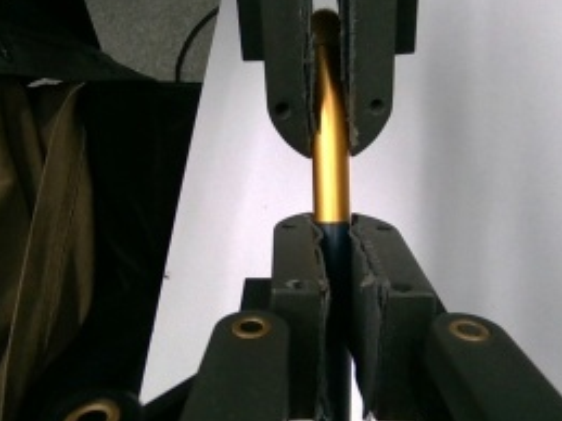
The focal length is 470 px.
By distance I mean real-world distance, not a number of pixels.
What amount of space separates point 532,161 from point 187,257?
0.568ft

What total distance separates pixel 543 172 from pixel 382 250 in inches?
7.19

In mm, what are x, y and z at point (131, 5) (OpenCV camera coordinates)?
(-344, -472, 1090)

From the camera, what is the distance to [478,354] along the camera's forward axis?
0.196 feet

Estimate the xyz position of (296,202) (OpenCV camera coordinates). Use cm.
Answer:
(0.7, -0.4, 23.1)

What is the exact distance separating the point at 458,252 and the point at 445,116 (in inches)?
2.88

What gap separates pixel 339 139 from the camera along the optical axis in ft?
0.274

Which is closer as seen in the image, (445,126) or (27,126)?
(445,126)

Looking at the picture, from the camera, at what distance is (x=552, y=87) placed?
0.792 feet

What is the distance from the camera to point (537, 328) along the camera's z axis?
0.198m

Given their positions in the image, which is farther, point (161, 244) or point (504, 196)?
point (161, 244)

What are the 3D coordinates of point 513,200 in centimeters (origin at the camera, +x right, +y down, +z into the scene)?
(10.9, -0.5, 22.1)

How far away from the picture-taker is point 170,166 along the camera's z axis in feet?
1.212

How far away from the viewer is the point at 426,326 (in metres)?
0.068

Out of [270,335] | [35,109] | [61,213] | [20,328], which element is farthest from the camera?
[35,109]

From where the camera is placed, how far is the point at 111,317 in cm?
33.4

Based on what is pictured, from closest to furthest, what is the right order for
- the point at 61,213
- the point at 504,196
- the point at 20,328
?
the point at 504,196, the point at 20,328, the point at 61,213

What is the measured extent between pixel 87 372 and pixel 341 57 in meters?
0.304

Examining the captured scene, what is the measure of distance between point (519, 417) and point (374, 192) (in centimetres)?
18.5

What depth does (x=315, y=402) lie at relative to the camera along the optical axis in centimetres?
7.4

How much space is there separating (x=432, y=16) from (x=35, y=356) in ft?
1.046

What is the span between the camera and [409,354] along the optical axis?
7.0 centimetres
